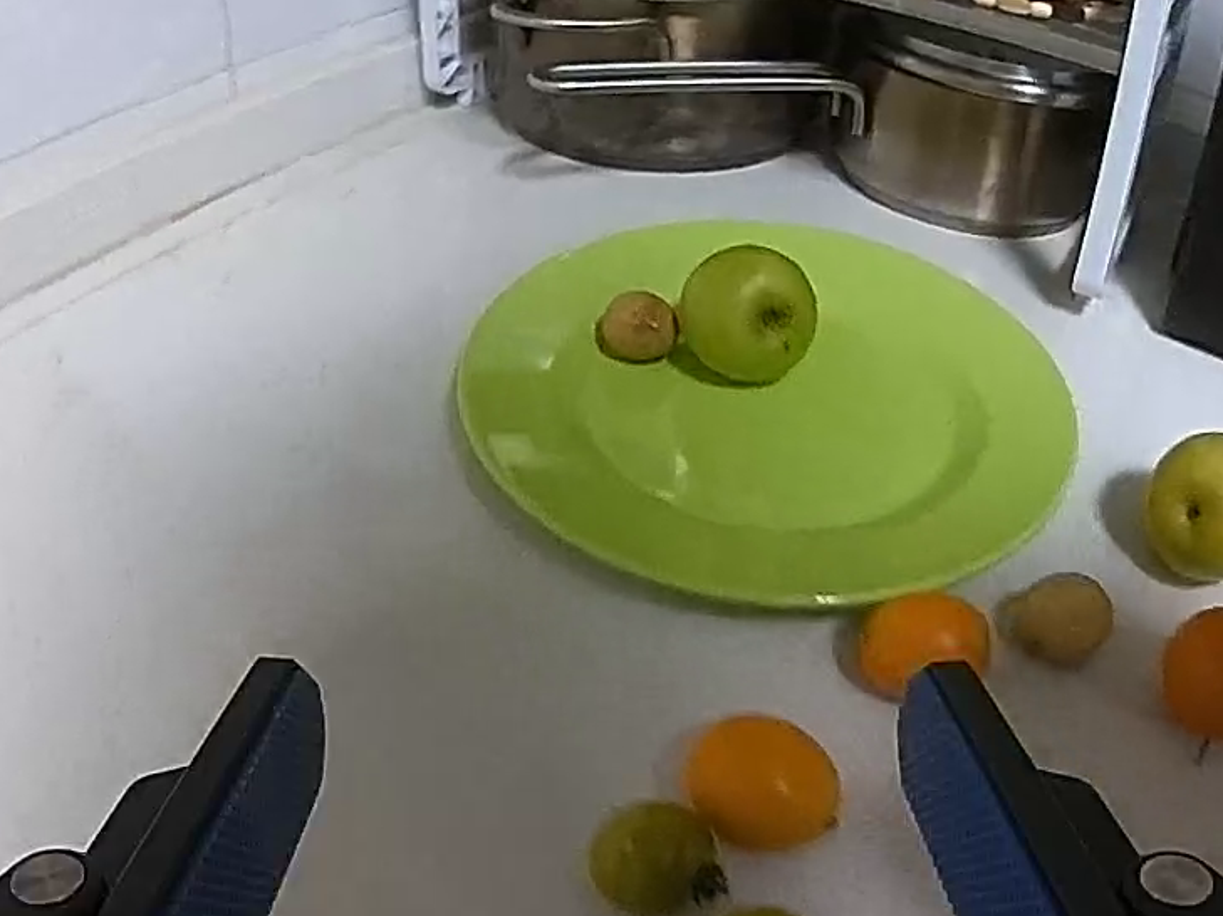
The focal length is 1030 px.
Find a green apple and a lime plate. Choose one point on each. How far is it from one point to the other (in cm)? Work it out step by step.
Green apple: at (750, 312), depth ≈ 35.9 cm
Lime plate: at (893, 505), depth ≈ 33.0 cm
Gap in the image plane ≈ 7.9 cm
Depth gap = 35.9 - 33.0 = 2.9 cm
Distance = sqrt(gap in the image plane^2 + depth gap^2) = sqrt(7.9^2 + 2.9^2) = 8.4 cm
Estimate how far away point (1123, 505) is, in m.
0.340
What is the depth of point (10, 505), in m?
0.328
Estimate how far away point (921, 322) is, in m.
0.408
